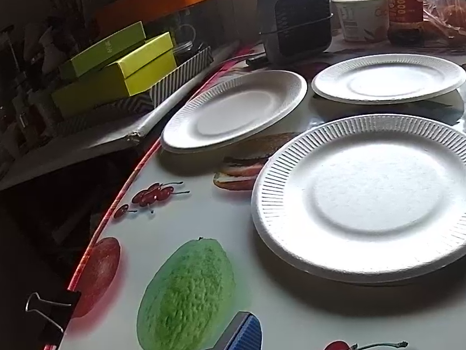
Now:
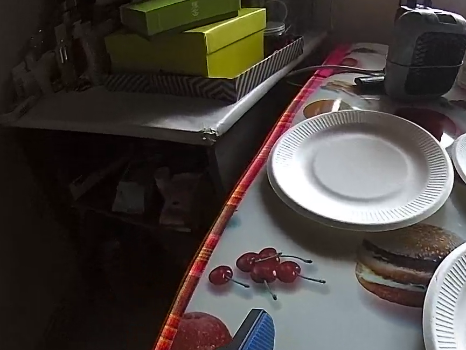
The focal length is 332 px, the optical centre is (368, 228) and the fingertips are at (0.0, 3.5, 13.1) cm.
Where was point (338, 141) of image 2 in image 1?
[219, 103]
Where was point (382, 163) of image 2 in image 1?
[250, 105]
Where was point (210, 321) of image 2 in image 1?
[108, 241]
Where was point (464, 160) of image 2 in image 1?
[325, 82]
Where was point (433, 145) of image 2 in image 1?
[292, 78]
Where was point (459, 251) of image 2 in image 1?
[295, 139]
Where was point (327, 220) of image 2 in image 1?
[193, 150]
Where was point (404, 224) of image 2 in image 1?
[251, 134]
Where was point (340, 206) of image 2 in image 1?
[209, 141]
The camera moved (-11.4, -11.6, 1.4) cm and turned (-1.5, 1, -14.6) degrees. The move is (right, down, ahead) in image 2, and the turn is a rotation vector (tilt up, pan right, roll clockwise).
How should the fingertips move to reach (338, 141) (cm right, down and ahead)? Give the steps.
Match in image 1: (219, 103)
Lens distortion: too large to triangulate
Depth: about 34.3 cm
Right of the camera: about -3.2 cm
Down from the camera: about -9.3 cm
Offset = (right, down, depth) - fingertips = (-3.2, -9.3, 34.3) - (0.0, 3.5, 13.1) = (-3.2, -12.8, 21.2) cm
Is that point where the fingertips would close? no
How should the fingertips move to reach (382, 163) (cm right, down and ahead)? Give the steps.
Match in image 1: (250, 105)
Lens distortion: too large to triangulate
Depth: about 32.8 cm
Right of the camera: about 1.4 cm
Down from the camera: about -6.6 cm
Offset = (right, down, depth) - fingertips = (1.4, -6.6, 32.8) - (0.0, 3.5, 13.1) = (1.4, -10.1, 19.7) cm
Is that point where the fingertips would close? no
